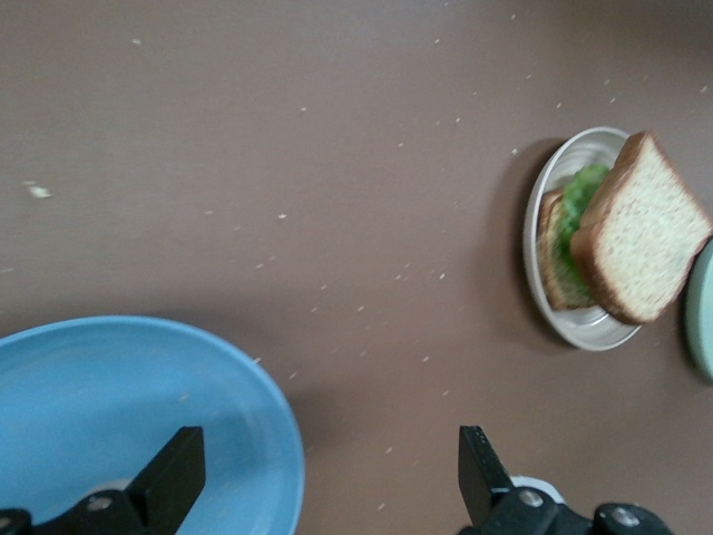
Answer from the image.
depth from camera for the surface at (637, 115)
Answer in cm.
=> 44.1 cm
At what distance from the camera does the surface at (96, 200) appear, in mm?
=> 224 mm
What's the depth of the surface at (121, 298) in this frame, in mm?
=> 231 mm
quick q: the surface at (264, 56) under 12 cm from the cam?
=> no
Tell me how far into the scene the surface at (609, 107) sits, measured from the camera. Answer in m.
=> 0.419 m
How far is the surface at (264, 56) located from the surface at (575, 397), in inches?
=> 15.6 in
